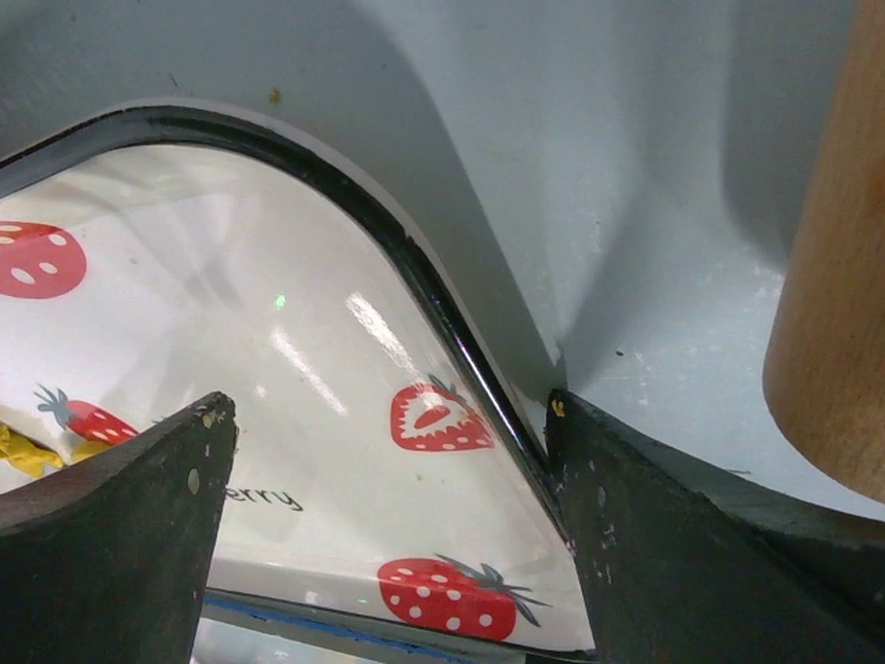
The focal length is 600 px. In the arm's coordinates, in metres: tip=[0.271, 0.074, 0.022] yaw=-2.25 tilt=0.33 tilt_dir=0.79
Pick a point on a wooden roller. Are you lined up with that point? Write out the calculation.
Wooden roller: at (878, 275)
Going straight down, the gripper lands at: (396, 383)
Error right in the image ~ 0.064 m
Error up in the image ~ 0.079 m
Image right, in the arm's axes = (cos(yaw), sin(yaw)) = (cos(-2.25), sin(-2.25)) = (-0.628, -0.778)
Image up, in the arm's axes = (-sin(yaw), cos(yaw)) = (0.778, -0.628)
Move = error right * image right + error up * image up = 0.064 * (-0.628, -0.778) + 0.079 * (0.778, -0.628) = (0.021, -0.099) m
New position = tip + move = (0.271, 0.074) + (0.021, -0.099) = (0.292, -0.025) m
Distance to move = sqrt(0.021**2 + (-0.099)**2) = 0.101 m
Lined up (within 0.02 m)? 0.101 >= 0.02, so no
